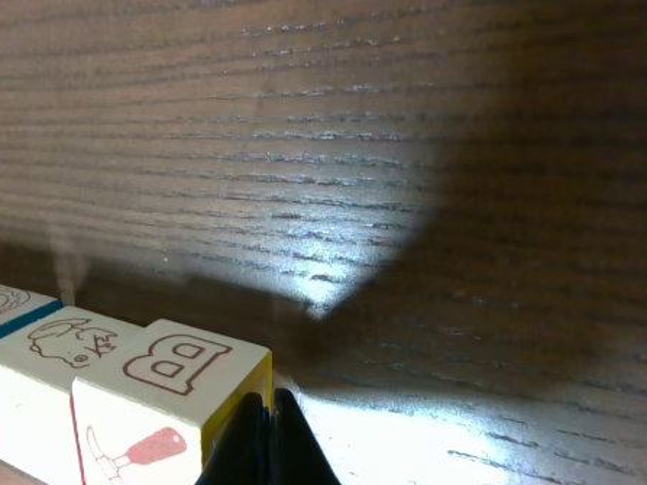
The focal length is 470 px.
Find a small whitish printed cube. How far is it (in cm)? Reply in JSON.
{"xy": [155, 403], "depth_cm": 8.3}
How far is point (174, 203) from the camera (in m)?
0.102
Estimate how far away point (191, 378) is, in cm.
9.0
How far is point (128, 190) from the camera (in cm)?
10.7
